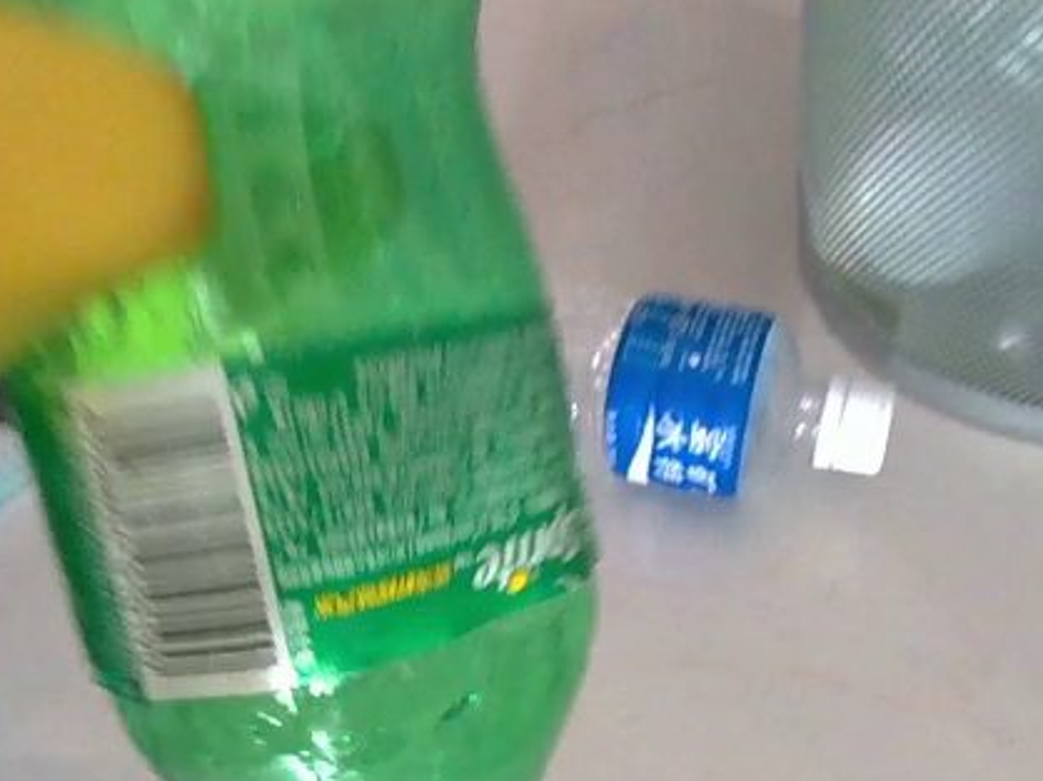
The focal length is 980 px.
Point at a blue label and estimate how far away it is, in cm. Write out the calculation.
Location: (684, 373)
Endpoints: (662, 484), (701, 303)
Size in pixels = sqrt((701 - 662)^2 + (484 - 303)^2) = 185 px
True size: about 6.0 cm
Depth = focal length * true size / size in pixels = 980 * 6.0 / 185 = 31.8 cm
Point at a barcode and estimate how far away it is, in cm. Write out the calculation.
Location: (170, 485)
Endpoints: (145, 383), (219, 694)
Size in pixels = sqrt((219 - 145)^2 + (694 - 383)^2) = 320 px
True size: about 3.0 cm
Depth = focal length * true size / size in pixels = 980 * 3.0 / 320 = 9.2 cm
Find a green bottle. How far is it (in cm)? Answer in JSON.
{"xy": [298, 437], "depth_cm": 8.8}
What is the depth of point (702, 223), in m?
0.440
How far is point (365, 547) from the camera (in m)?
0.092
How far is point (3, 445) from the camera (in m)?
0.400
